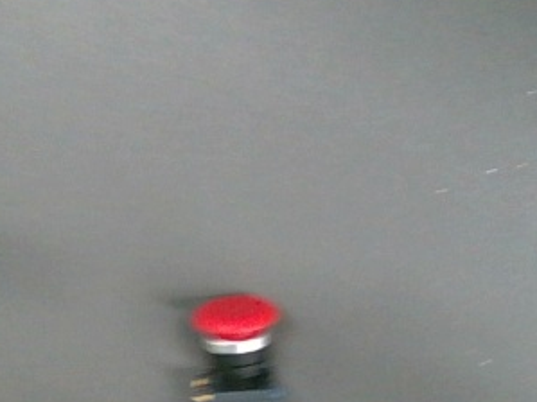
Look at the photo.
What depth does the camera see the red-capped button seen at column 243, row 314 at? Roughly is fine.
13 inches.
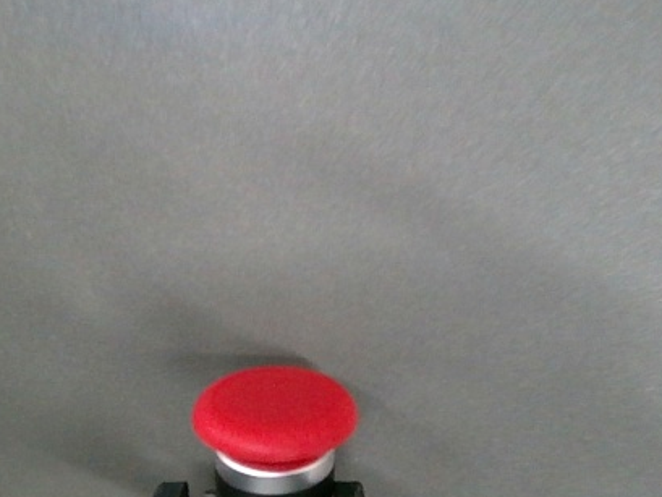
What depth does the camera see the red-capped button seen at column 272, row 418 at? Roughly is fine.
6 inches.
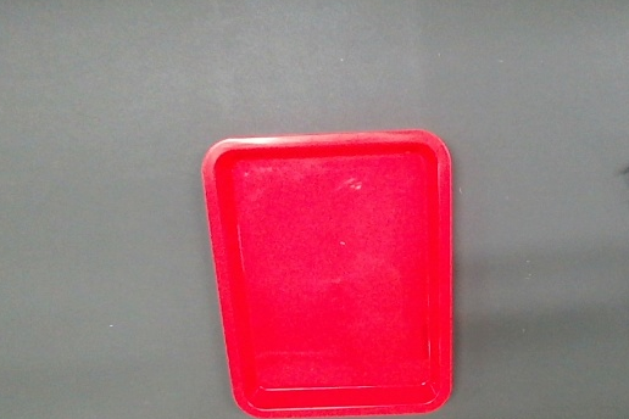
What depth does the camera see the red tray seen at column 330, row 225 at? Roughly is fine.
21 inches.
